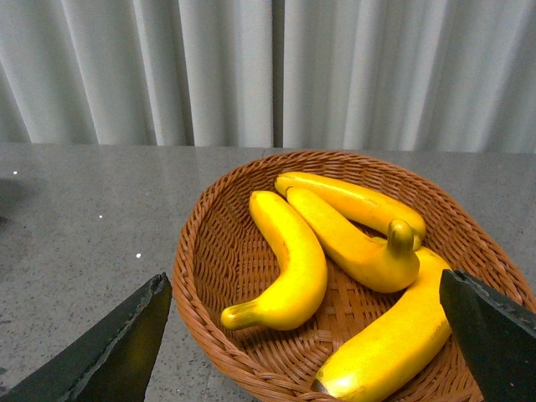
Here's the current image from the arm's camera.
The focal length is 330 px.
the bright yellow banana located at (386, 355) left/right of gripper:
Right
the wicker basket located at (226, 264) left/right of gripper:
Left
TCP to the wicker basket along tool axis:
17.1 cm
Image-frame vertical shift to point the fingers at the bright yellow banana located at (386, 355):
Down
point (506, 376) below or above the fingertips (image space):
Below
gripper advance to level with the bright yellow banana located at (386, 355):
5.6 cm
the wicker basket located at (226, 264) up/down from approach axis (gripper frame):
13.8 cm down
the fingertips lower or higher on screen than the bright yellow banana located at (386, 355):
Higher
